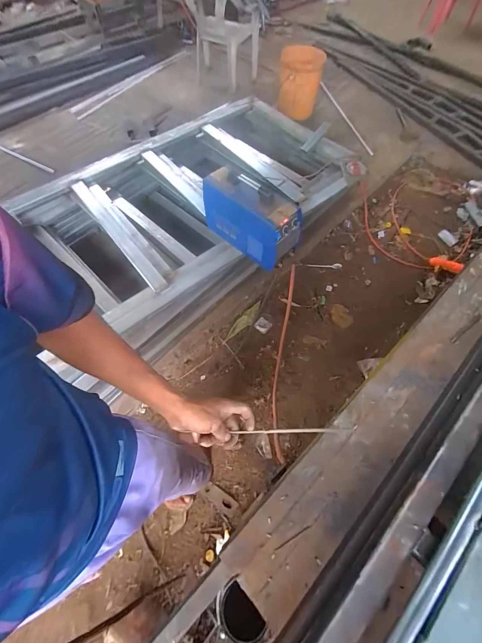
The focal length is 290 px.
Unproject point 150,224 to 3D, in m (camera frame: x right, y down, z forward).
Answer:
(-0.414, -0.452, 1.319)

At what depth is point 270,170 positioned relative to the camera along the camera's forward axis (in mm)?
1463

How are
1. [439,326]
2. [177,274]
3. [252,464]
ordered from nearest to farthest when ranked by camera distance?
[439,326] → [177,274] → [252,464]

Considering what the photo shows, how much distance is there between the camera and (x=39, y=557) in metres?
0.297

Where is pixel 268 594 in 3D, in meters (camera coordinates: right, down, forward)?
(0.048, 0.469, 0.530)

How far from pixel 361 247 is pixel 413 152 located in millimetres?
1093

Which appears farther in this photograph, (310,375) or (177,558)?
(310,375)

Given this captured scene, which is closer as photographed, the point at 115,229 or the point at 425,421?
the point at 425,421

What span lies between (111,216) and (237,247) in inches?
23.91

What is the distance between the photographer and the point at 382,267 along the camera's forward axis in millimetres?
1730

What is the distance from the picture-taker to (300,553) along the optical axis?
0.554 m

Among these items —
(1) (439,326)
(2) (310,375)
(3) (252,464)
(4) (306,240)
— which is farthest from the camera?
(4) (306,240)

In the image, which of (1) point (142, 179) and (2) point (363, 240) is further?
(2) point (363, 240)

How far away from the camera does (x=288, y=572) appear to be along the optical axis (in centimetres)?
54.3

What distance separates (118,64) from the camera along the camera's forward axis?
206.2 cm

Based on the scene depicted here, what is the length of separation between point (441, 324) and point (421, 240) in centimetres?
133.2

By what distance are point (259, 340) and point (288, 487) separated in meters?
0.943

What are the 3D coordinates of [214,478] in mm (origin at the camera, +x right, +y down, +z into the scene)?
(-109, 647, 1255)

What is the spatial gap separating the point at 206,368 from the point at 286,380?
39.9 centimetres

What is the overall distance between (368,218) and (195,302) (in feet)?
4.334

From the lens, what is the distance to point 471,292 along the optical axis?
0.787 metres

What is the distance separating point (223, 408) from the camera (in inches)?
19.46

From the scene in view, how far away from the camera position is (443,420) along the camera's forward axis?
55.4 centimetres
